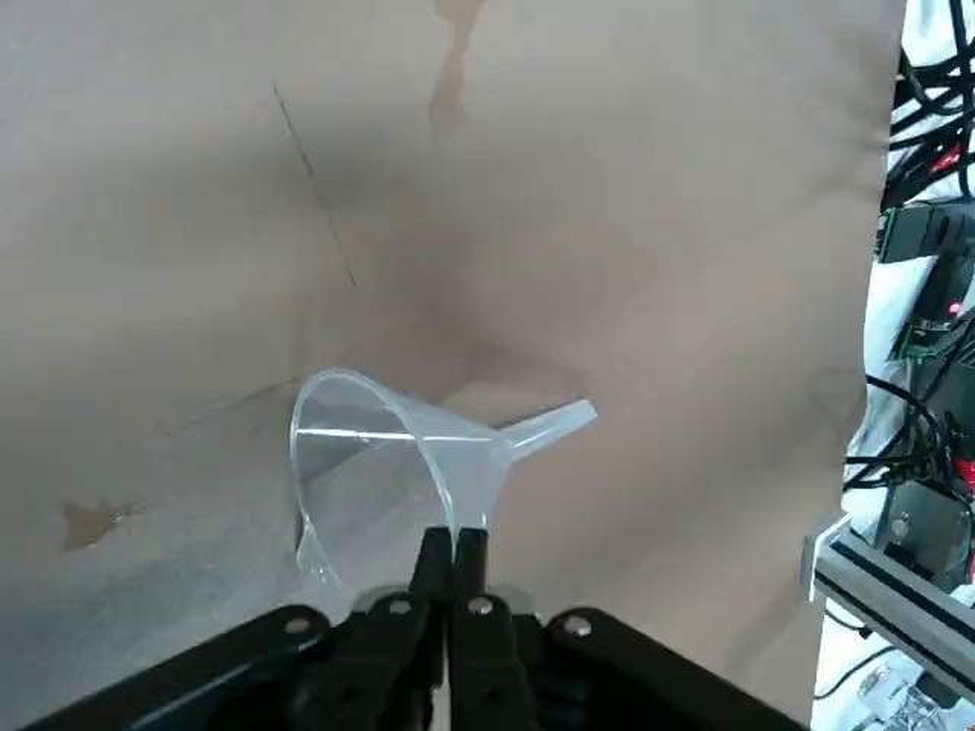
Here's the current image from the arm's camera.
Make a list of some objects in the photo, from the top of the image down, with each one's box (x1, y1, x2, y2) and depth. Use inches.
- black electronic device: [878, 204, 975, 358], 14.3 in
- clear plastic funnel: [289, 370, 596, 603], 9.1 in
- black electronic device: [874, 478, 972, 592], 19.6 in

